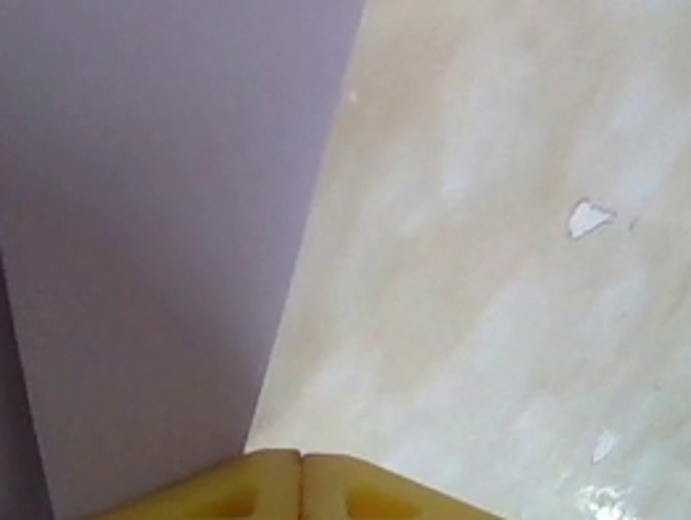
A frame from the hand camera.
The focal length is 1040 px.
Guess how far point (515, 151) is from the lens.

12 cm.

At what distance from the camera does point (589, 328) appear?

About 15 cm.

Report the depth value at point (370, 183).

10 cm, roughly.

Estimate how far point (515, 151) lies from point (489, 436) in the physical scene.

Straight line: 4 cm.

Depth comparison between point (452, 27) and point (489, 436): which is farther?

Point (489, 436), I'd say.

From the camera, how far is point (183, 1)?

It's about 7 cm away.

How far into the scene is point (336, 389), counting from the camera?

That's 11 cm.

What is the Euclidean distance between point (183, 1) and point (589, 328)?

The distance is about 10 cm.

